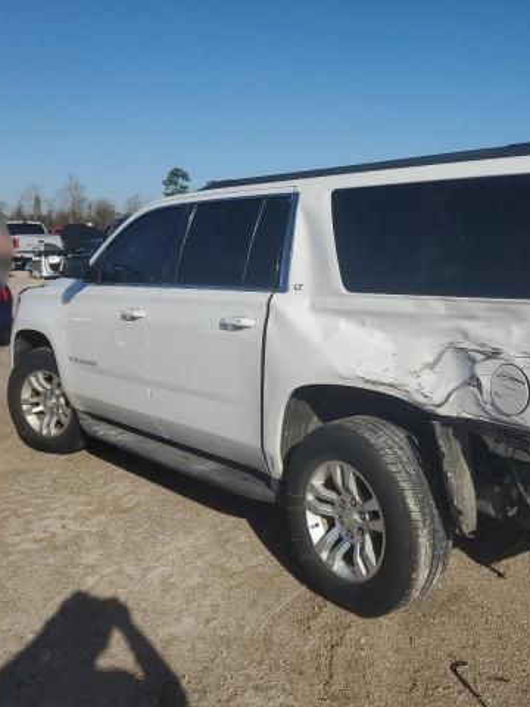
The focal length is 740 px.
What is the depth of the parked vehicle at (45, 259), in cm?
599.2
